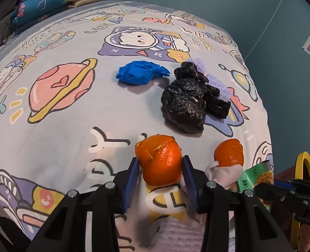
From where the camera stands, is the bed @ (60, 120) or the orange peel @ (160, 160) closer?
The orange peel is closest.
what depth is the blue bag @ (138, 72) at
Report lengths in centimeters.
Around 19.0 cm.
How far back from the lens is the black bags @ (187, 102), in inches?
Roughly 6.5 in from the viewpoint.
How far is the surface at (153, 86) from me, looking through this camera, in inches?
Looks like 8.8 in.
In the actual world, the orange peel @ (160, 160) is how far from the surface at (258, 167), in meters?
Straight line: 0.116 m.
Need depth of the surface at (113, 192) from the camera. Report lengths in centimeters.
It's roughly 7.2 cm from the lens.
